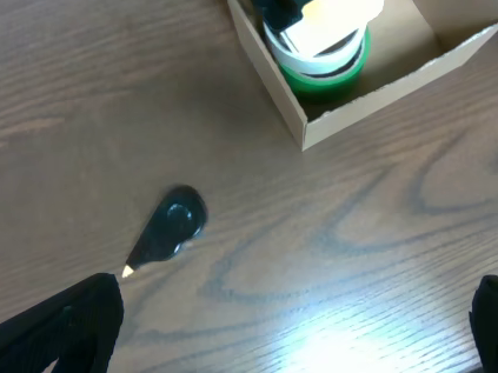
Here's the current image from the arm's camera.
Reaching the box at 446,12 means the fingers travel 14.8 cm to the right, 4.1 cm up and 32.3 cm forward.
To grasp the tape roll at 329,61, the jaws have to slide right.
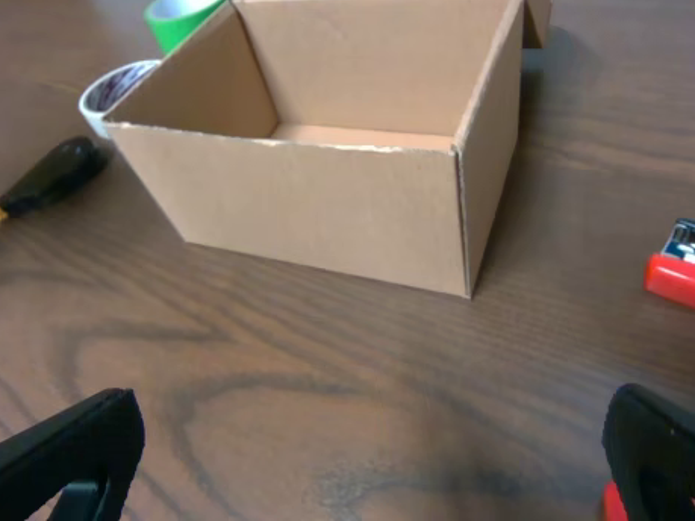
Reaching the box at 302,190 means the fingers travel 3.2 cm to the left, 0.0 cm up and 14.7 cm forward.
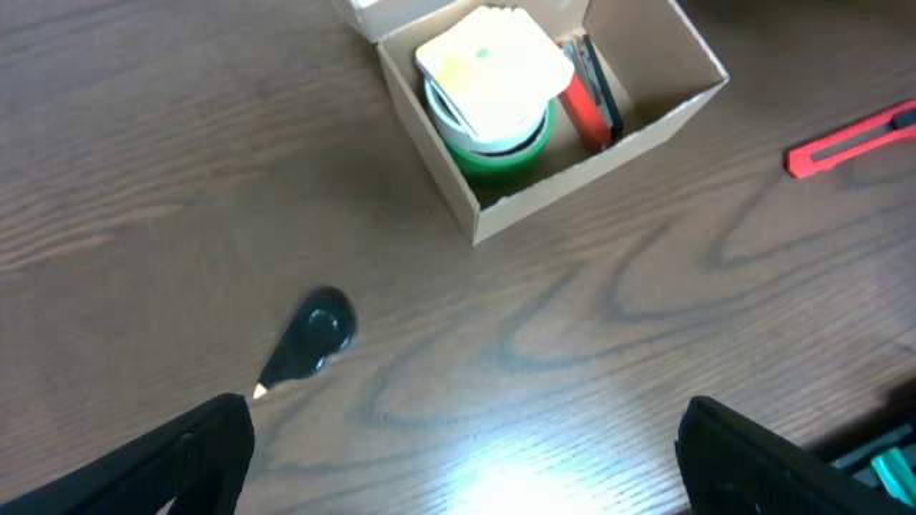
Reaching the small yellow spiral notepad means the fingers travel 2.4 cm to the right, 5.0 cm up and 25.8 cm forward.
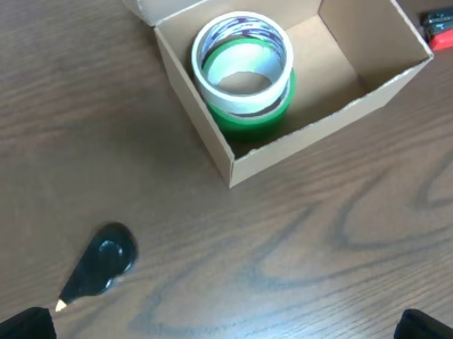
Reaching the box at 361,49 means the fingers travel 14.4 cm to the right, 4.5 cm up and 33.6 cm forward.
